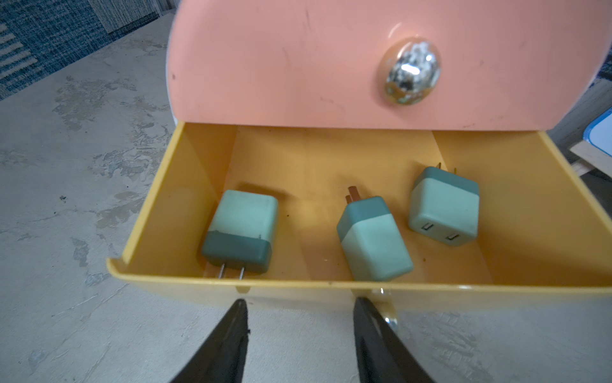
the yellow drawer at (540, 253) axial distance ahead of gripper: 1.3 inches.
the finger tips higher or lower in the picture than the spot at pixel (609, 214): Lower.
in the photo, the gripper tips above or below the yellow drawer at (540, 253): Below.
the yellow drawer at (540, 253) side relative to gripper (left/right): Right.
